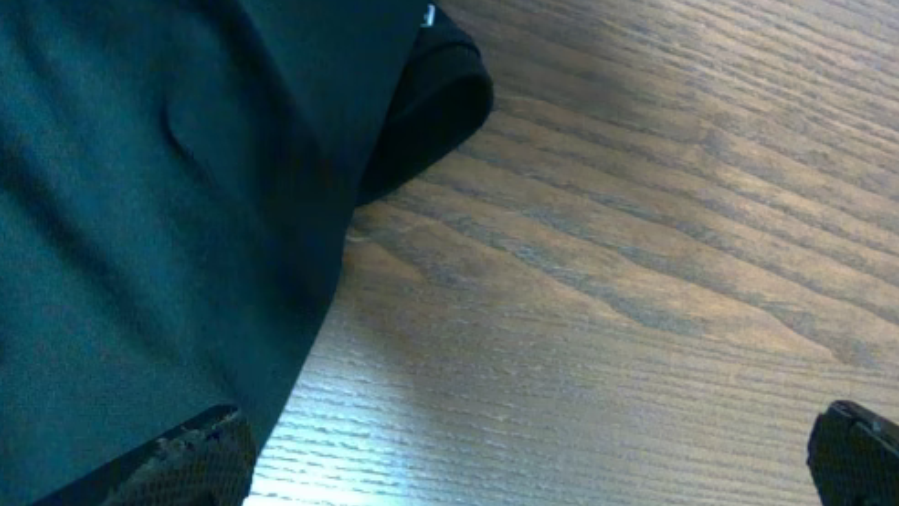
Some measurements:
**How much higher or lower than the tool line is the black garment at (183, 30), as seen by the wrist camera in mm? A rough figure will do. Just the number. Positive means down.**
-50

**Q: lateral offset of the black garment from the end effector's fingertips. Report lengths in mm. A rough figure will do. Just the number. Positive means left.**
93

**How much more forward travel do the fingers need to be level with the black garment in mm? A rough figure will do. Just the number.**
94

